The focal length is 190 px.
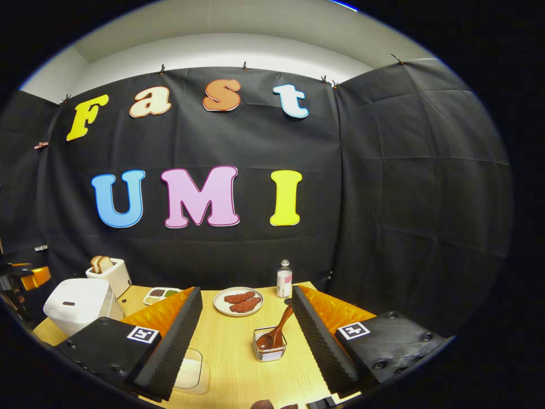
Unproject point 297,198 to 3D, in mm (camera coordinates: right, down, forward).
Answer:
(131, -35, 929)

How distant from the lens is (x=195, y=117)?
0.76m

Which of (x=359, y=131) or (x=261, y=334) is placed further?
(x=359, y=131)

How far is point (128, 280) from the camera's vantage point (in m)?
0.60

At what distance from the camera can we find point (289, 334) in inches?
16.73

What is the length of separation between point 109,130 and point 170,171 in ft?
1.61

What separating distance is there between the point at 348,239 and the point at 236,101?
106.2 cm

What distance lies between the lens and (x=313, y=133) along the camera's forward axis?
3.245ft

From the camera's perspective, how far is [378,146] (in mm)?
821

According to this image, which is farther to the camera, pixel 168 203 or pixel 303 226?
pixel 303 226

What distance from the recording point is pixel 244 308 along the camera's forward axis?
0.57 metres

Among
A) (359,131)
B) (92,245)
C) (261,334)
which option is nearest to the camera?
(261,334)

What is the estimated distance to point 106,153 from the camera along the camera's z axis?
0.60 meters

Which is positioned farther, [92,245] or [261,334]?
[92,245]

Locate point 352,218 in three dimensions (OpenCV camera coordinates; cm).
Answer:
(44.8, 8.7, 94.2)

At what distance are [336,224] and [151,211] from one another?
98.8cm

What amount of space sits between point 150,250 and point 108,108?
97.2cm

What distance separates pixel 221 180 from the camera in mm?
808

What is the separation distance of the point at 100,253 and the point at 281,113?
1359 mm

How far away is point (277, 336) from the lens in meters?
0.34

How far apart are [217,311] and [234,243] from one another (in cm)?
37.3

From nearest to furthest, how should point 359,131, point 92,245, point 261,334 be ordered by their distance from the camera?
point 261,334 → point 92,245 → point 359,131

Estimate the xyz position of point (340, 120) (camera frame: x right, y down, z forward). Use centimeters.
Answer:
(48.2, -63.4, 105.0)
